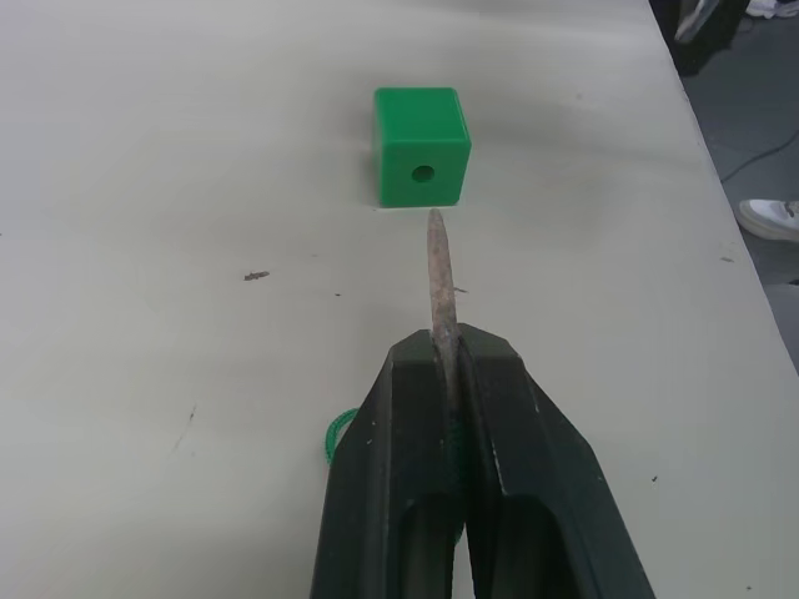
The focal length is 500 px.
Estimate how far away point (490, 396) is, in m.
0.069
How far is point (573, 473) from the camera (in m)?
0.063
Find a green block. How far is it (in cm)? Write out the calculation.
Location: (423, 146)
Opposite edges: (422, 87), (425, 206)
Size in pixels = sqrt((425 - 422)^2 + (206 - 87)^2) = 119 px
Real size ≈ 3.9 cm
Depth = focal length * real size / size in pixels = 500 * 3.9 / 119 = 16.4 cm
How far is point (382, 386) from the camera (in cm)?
7.5
